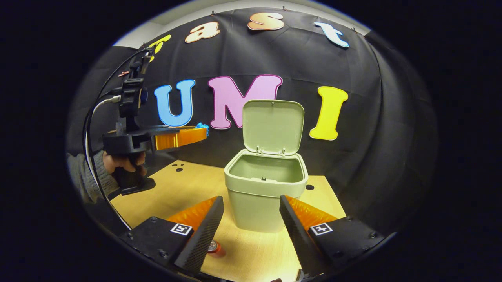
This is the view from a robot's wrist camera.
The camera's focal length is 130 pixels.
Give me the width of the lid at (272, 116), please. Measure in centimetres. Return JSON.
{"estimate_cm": 18.3}
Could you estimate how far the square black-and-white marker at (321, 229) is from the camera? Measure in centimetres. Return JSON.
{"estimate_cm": 5.8}
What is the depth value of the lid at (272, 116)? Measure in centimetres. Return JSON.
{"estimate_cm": 35.6}
